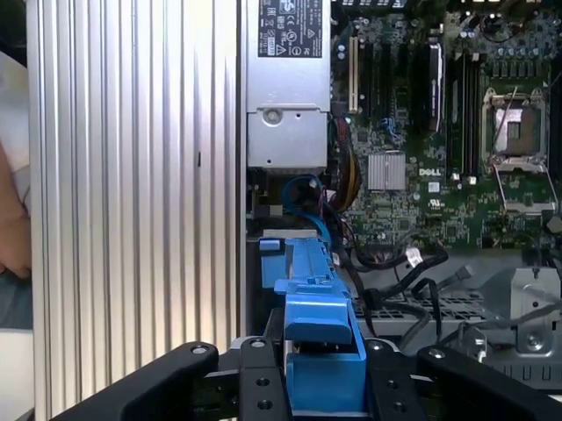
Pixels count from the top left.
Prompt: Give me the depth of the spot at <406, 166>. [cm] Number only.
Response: 41.4

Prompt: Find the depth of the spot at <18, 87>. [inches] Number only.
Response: 22.6

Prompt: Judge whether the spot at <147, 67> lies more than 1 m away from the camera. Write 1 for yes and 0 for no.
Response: 0

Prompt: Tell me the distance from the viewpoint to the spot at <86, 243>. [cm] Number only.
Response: 44.4

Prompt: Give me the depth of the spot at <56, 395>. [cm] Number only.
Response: 45.1

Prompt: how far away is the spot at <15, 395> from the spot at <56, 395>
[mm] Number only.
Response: 197

